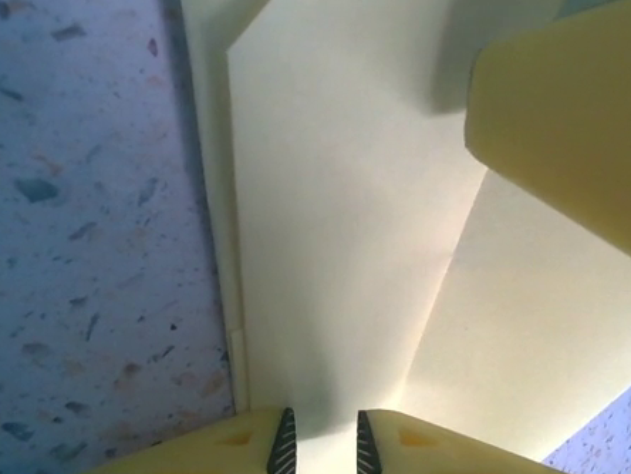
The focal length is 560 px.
Which object lies further away from the lens, the point at (554, 275) or the point at (186, 40)? -> the point at (554, 275)
The point at (547, 190) — depth? -> approx. 0.064 m
Does the point at (206, 225) or the point at (449, 274) sit farther from the camera? -> the point at (449, 274)
Checking: how far is the point at (172, 360) from my camera right now? -> approx. 0.079 m
How far off is the point at (519, 348) from whoever took this picture? -> approx. 0.126 m
